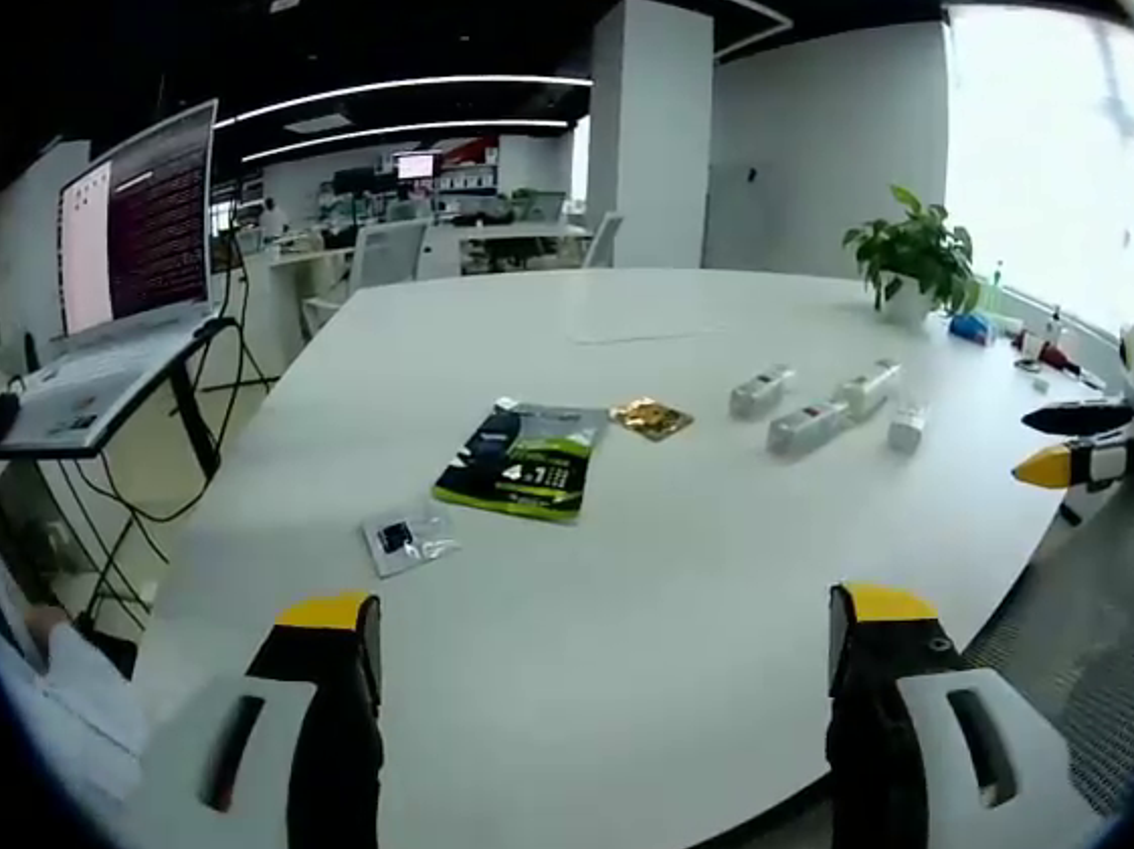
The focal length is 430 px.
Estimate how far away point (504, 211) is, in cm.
297.7
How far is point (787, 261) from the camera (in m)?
3.066
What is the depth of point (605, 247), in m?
2.107
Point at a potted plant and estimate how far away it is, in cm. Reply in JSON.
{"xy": [914, 261], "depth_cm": 78.8}
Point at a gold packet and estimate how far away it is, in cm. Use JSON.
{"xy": [645, 417], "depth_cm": 43.0}
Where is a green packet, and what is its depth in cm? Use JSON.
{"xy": [524, 463], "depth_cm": 34.9}
